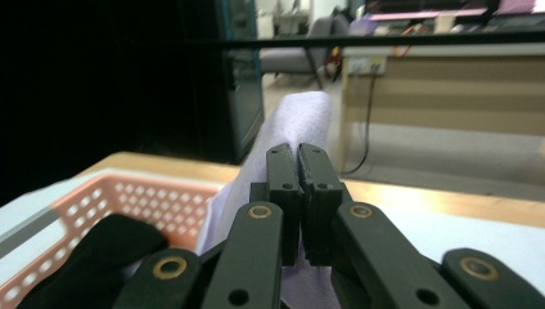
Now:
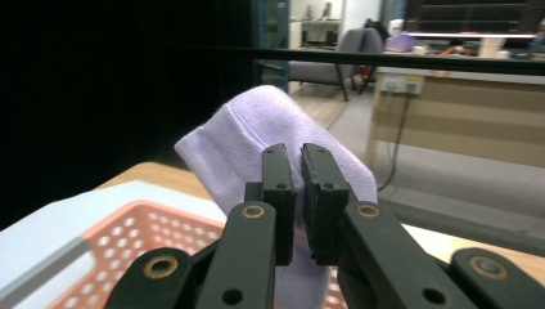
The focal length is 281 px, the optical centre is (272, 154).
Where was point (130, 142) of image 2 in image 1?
[105, 143]
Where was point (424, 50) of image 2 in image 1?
[386, 32]
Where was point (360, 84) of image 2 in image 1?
[333, 72]
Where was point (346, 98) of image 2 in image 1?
[321, 86]
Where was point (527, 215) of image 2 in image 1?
[491, 179]
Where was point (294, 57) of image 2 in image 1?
[261, 44]
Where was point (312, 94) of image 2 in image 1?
[288, 85]
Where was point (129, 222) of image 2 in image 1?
[96, 192]
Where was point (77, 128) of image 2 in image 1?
[47, 132]
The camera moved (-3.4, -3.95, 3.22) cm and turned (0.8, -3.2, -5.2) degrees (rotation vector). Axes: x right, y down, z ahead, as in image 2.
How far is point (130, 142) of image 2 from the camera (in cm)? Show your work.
Same point in image 1: (105, 143)
Lens distortion: small
Without the rotation = (105, 143) rotated by (-0.8, 3.2, 5.2) degrees = (127, 133)
Parallax in y = 133 - 142 = -9 px, too small to triangulate
Depth by eye ≈ 127.2 cm
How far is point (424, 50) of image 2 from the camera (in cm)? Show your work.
Same point in image 1: (386, 32)
Lens distortion: small
Without the rotation = (386, 32) rotated by (-0.8, 3.2, 5.2) degrees = (415, 45)
Parallax in x = 415 - 424 = -9 px, too small to triangulate
Depth by eye ≈ 133.6 cm
